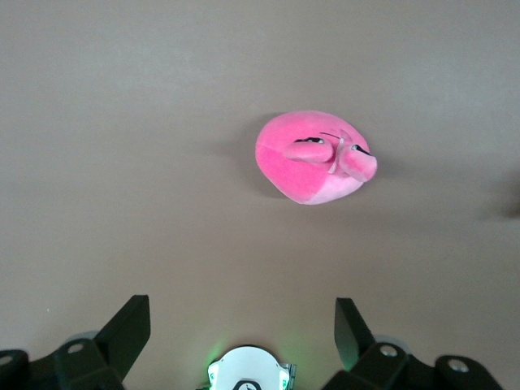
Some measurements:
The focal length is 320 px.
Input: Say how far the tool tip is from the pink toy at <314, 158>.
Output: 263mm away.
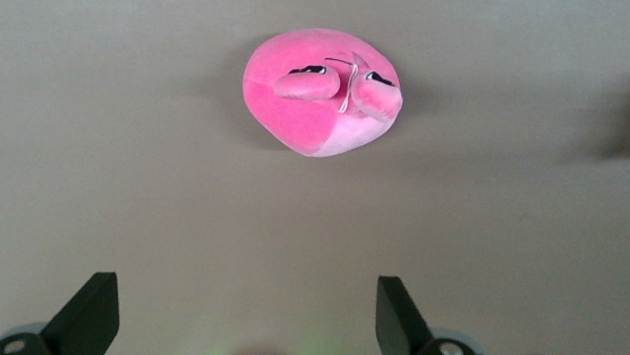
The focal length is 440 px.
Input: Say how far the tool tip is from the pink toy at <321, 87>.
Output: 263mm away.
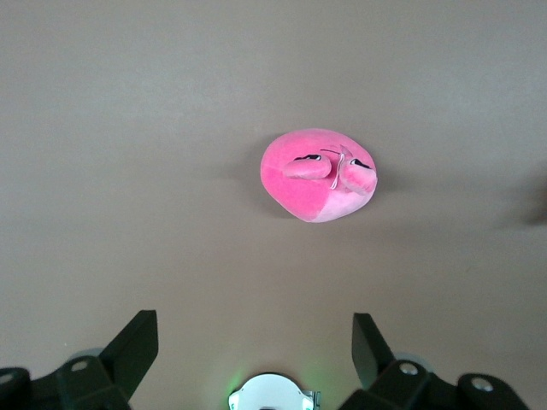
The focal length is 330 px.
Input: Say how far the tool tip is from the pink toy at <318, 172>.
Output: 280mm away.
